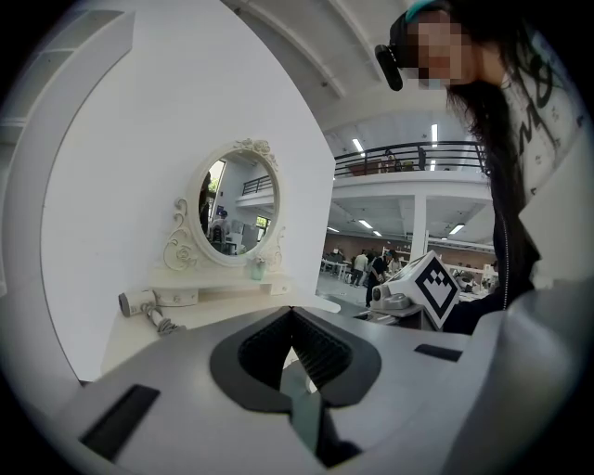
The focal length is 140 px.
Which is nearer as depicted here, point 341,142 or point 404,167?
point 404,167

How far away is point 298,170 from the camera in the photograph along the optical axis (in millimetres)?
977

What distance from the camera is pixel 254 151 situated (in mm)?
671

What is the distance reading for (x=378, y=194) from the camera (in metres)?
2.570

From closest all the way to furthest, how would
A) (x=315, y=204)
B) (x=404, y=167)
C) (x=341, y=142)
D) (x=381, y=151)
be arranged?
(x=315, y=204)
(x=404, y=167)
(x=381, y=151)
(x=341, y=142)

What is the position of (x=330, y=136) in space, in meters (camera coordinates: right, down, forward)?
(1.284, -3.593, 4.325)

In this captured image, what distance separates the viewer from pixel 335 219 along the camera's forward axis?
5145 millimetres

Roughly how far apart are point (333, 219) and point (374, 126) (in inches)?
139.13

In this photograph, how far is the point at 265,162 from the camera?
2.462 ft

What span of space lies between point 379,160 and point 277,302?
3.914 metres

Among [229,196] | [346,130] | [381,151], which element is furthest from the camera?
[346,130]

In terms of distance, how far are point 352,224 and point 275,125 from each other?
491.5 centimetres

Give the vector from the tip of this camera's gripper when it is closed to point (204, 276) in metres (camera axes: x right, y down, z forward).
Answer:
(-0.424, 0.129, 0.458)

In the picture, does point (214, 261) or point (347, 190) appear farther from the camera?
point (347, 190)

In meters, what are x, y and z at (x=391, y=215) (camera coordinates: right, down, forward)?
(3.015, -0.659, 3.871)

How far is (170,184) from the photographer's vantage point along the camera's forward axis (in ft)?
1.495

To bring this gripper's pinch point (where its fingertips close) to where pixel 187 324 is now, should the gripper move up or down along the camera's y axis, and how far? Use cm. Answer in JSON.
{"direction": "down", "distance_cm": 23.0}

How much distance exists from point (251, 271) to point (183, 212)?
43.1 centimetres

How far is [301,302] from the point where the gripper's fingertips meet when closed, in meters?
0.697

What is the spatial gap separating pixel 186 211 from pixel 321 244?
1108mm

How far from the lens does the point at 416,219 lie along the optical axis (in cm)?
208.0

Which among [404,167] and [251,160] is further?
[404,167]

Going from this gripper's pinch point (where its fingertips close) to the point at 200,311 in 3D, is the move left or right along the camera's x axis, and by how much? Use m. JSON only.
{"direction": "left", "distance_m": 0.365}

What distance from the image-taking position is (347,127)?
377.1 cm

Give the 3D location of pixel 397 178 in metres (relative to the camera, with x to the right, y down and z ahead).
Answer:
(2.007, -1.139, 2.266)

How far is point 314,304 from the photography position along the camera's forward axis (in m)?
0.739

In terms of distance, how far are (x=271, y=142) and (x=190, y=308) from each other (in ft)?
3.206
